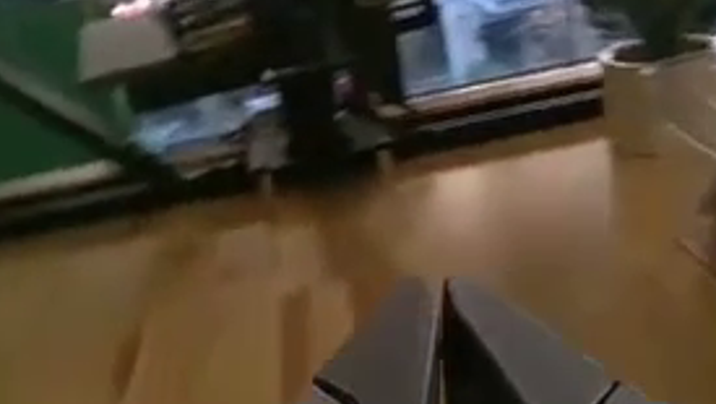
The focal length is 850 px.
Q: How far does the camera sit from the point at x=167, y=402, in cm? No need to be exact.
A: About 47 cm from the camera.
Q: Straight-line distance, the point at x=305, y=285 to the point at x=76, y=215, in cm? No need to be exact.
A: Close to 30 cm.
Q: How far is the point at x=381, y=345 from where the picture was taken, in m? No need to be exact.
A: Roughly 0.08 m.
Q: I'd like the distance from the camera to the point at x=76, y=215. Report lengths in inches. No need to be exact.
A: Roughly 30 in from the viewpoint.
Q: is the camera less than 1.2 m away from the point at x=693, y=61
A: yes
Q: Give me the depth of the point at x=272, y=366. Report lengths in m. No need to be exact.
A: Depth: 0.48 m.
